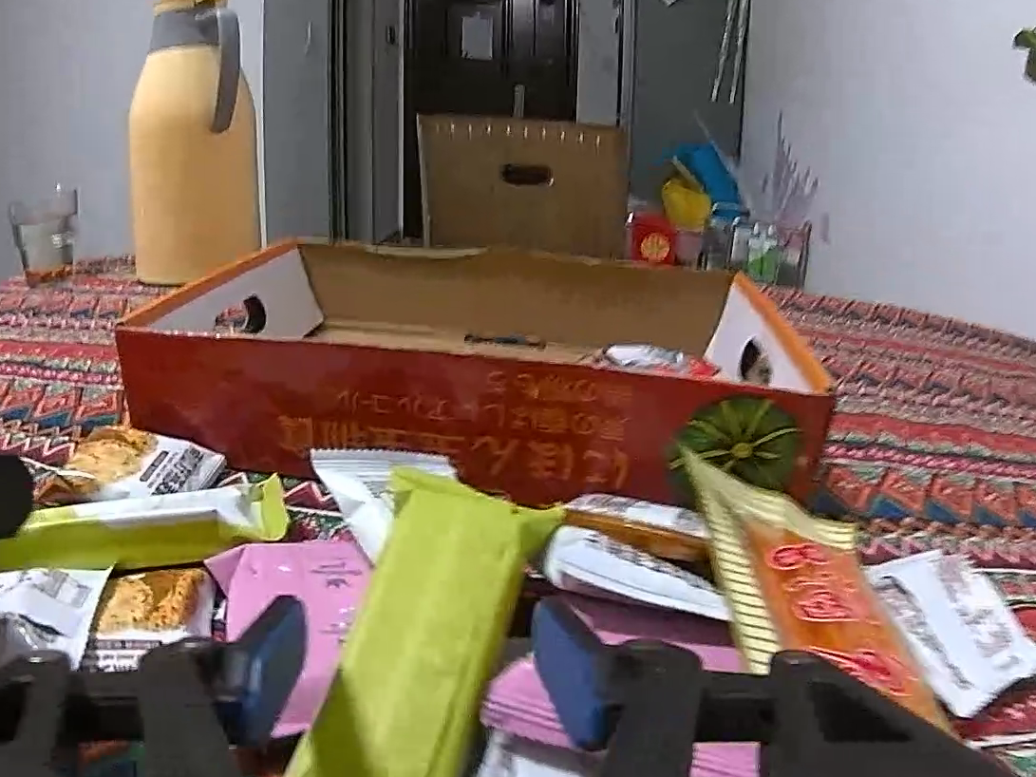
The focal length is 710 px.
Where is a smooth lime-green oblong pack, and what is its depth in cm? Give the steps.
Pixel: (428, 633)
Endpoints: (342, 641), (482, 696)
Size in pixels = sqrt((482 - 342)^2 + (696 - 641)^2) = 150 px
Real size ≈ 3.7 cm
Depth = focal length * real size / size in pixels = 710 * 3.7 / 150 = 17.5 cm
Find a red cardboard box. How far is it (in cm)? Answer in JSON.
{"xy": [467, 414], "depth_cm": 28.9}
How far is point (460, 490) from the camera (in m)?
0.20
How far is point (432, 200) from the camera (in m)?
1.21
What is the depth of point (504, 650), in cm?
18.1
